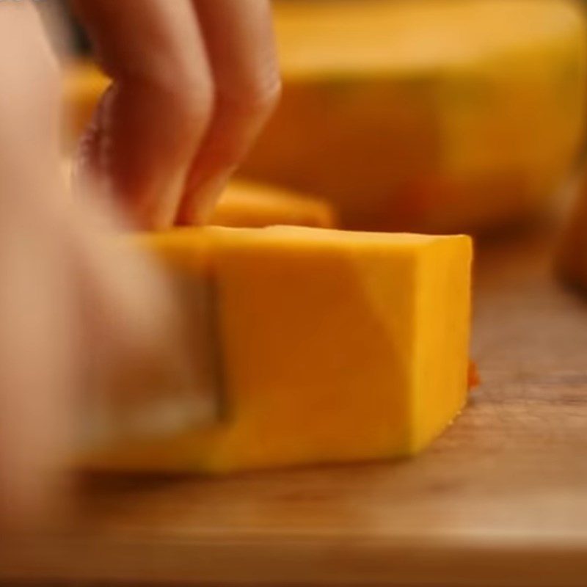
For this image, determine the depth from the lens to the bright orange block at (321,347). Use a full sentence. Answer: From the viewpoint of this photo, the bright orange block at (321,347) is 397 millimeters away.
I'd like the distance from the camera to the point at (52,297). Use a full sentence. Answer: The distance from the camera to the point at (52,297) is 377 millimeters.
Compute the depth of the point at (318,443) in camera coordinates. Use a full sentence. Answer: The distance between the lens and the point at (318,443) is 401 millimeters.
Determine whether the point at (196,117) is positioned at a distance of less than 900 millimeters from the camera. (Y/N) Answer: Y.
